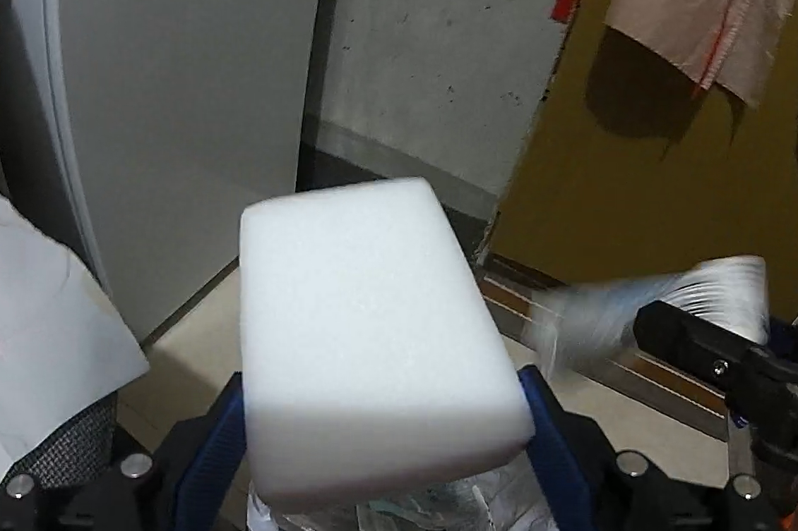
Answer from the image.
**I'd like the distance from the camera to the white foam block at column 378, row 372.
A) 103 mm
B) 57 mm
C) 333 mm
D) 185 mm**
A

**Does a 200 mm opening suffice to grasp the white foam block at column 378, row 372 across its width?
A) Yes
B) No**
A

